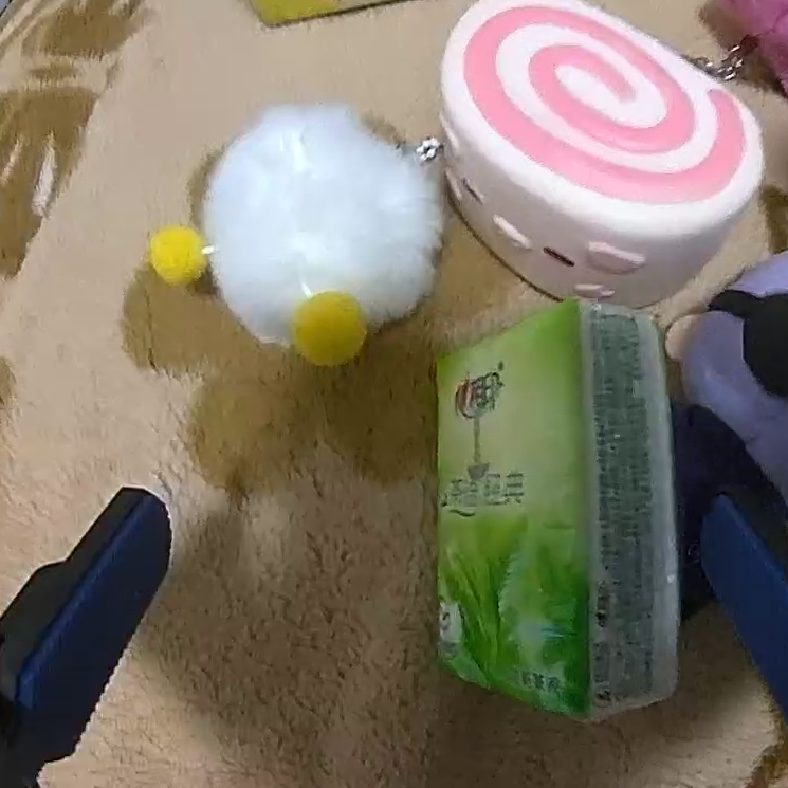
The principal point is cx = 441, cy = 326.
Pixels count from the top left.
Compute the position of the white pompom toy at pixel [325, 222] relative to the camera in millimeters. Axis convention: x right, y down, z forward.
-25, -20, 146
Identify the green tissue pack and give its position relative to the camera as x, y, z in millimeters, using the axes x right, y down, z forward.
21, 48, 101
